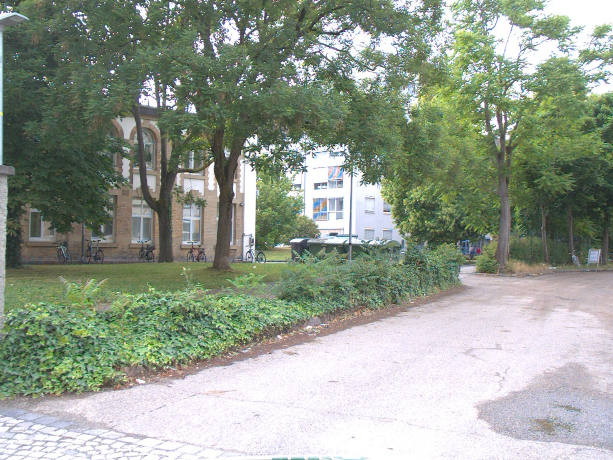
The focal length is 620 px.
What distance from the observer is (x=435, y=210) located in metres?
45.8

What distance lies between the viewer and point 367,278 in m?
13.2

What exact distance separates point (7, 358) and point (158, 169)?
27.6 meters

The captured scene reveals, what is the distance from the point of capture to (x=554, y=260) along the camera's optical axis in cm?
3840

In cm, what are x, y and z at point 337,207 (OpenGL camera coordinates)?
(325, 224, -6536)

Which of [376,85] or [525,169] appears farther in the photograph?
[525,169]

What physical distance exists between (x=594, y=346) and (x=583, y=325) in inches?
115

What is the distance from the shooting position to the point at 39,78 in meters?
17.1

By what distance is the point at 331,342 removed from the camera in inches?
346

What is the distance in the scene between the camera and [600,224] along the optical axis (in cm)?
4037

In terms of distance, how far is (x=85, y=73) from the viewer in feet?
37.4

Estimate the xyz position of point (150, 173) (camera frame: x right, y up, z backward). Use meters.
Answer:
(-8.11, 2.80, -31.99)

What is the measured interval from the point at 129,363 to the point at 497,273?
25.9 m

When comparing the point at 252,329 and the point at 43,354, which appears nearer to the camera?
the point at 43,354

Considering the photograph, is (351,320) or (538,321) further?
(538,321)

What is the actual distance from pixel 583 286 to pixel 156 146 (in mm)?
21236

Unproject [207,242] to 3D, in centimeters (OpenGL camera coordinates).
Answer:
(-548, -67, -3413)

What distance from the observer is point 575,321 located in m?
12.8

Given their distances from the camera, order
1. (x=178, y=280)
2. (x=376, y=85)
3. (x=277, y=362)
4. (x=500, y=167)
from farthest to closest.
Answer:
(x=500, y=167) > (x=178, y=280) > (x=376, y=85) > (x=277, y=362)

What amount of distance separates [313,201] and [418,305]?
51811mm

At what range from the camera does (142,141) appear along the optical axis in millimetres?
31951

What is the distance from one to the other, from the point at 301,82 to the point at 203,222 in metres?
22.6

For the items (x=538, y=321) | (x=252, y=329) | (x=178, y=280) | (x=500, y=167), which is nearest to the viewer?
(x=252, y=329)
